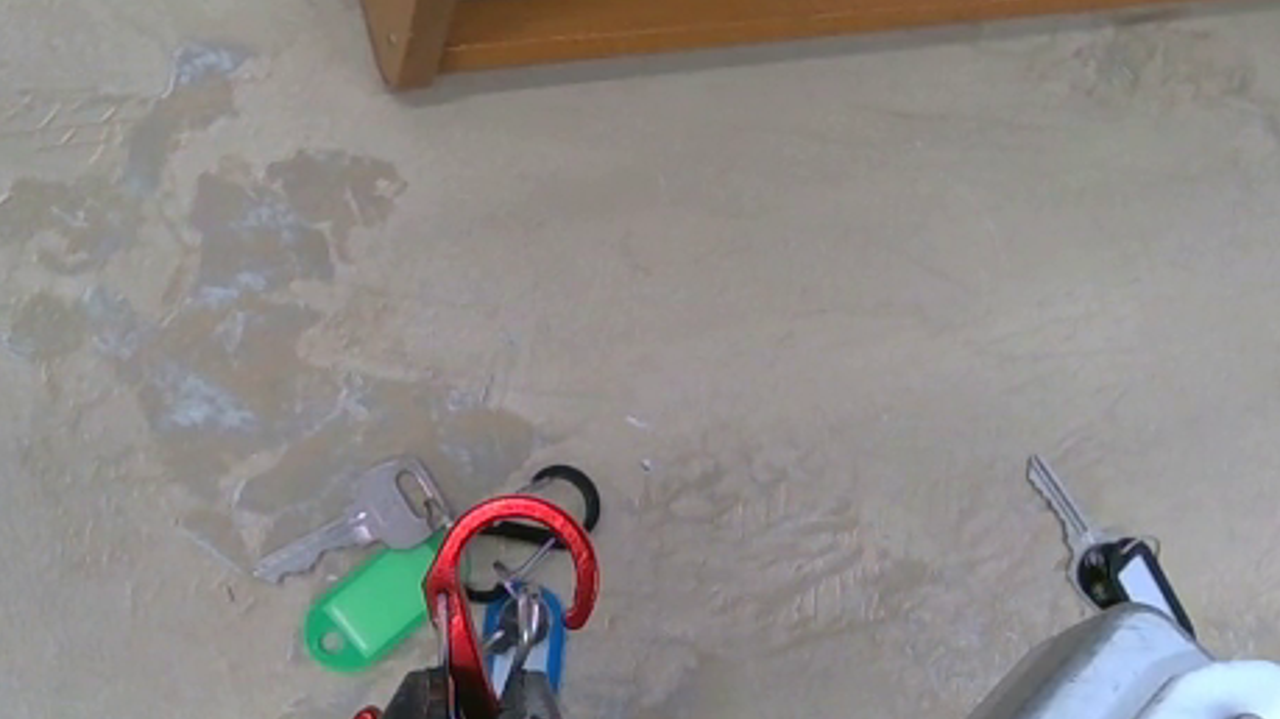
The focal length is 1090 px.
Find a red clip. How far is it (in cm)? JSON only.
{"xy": [475, 700], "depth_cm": 13.1}
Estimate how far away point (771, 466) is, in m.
0.326
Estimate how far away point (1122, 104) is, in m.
0.391
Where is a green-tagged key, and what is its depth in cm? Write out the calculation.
Position in the image: (369, 614)
Endpoints: (355, 572), (412, 629)
Size in the image = √((412 - 355)² + (629 - 572)²) = 81 px
True size ≈ 2.1 cm
Distance from the camera = focal length · true size / size in the image = 1090 · 2.1 / 81 = 28.3 cm
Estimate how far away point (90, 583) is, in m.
0.272
